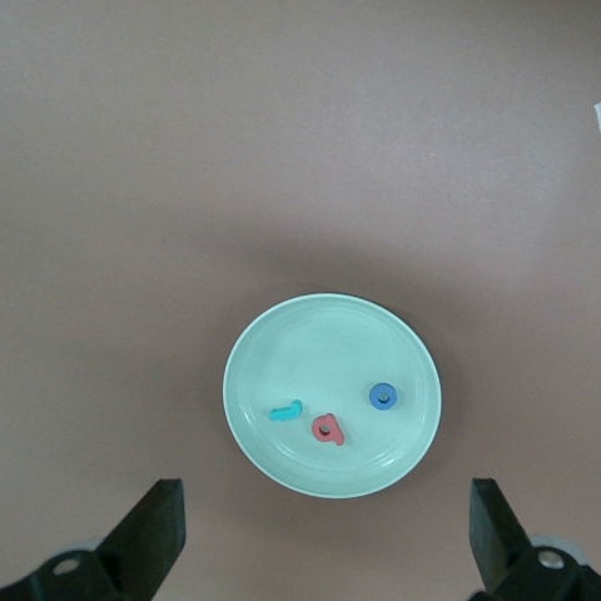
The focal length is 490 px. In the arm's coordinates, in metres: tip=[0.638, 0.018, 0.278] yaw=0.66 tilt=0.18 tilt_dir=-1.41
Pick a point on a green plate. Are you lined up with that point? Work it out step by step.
Green plate: pixel (318, 349)
Where the gripper would land: (373, 303)
Offset right in the picture ≈ -0.053 m
Offset up in the picture ≈ -0.049 m
Picture right, in the arm's axes = (cos(yaw), sin(yaw)) = (cos(0.66), sin(0.66)) = (0.790, 0.613)
Picture up, in the arm's axes = (-sin(yaw), cos(yaw)) = (-0.613, 0.790)
Move = offset right · picture right + offset up · picture up = -0.053 · (0.790, 0.613) + (-0.049) · (-0.613, 0.790) = (-0.012, -0.071) m
Goal = tip + move = (0.638, 0.018) + (-0.012, -0.071) = (0.626, -0.053) m
Length of the move = √((-0.012)² + (-0.071)²) = 0.072 m
Lined up (within 0.02 m)? 0.072 ≥ 0.02, so no
